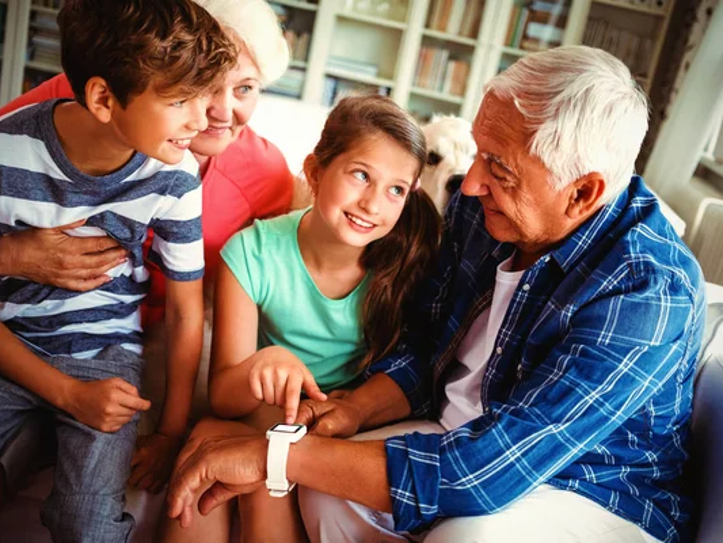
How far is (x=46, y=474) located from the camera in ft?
4.84

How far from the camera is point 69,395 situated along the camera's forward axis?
4.38 ft

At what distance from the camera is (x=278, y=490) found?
1.19 m

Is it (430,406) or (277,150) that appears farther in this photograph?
(277,150)

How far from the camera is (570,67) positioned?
126 centimetres

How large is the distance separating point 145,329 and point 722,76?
8.50ft

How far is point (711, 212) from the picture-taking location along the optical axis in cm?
272

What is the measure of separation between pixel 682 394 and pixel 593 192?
379 mm

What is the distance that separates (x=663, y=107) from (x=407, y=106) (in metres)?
1.51

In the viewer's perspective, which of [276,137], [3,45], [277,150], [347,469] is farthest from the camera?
[3,45]

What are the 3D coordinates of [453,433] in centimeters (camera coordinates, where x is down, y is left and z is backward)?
(25, -14, -118)

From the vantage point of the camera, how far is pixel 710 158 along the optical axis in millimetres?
3346

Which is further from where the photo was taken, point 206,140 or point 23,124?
point 206,140

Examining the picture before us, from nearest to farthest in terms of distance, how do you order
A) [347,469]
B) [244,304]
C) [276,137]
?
[347,469] < [244,304] < [276,137]

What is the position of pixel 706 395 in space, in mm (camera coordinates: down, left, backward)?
(226, -626, -1384)

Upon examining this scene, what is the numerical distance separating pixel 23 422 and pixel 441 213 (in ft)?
3.36

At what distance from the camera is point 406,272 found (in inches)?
62.5

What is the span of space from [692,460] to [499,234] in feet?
1.78

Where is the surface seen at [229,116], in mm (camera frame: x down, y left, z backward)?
(-327, 277, -1603)

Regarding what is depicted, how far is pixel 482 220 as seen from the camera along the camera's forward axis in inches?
61.7

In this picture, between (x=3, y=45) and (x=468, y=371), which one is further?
(x=3, y=45)

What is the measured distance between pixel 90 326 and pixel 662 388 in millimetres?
1038

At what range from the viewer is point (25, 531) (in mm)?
1465
